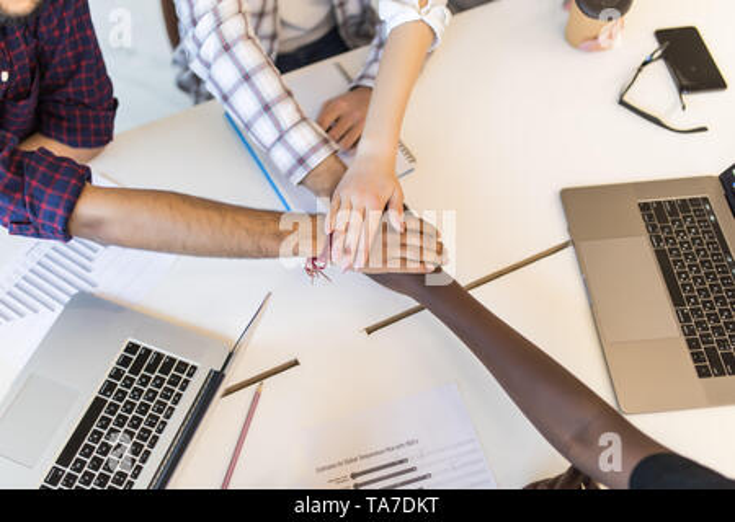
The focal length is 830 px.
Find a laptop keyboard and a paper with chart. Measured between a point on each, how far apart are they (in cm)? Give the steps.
Laptop keyboard: pixel (123, 421), depth ≈ 96.4 cm
Paper with chart: pixel (402, 447), depth ≈ 96.7 cm
Gap across the image ≈ 32.8 cm
Depth gap = 96.7 − 96.4 = 0.3 cm
Total distance = √(gap across the image² + depth gap²) = √(32.8² + 0.3²) = 32.8 cm
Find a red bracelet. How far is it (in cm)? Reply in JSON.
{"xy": [320, 263], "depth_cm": 106.8}
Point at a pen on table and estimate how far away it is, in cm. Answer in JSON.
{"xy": [242, 437], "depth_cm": 97.7}
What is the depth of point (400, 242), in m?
1.055
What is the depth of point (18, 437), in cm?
95.1
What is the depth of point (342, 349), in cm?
103.2
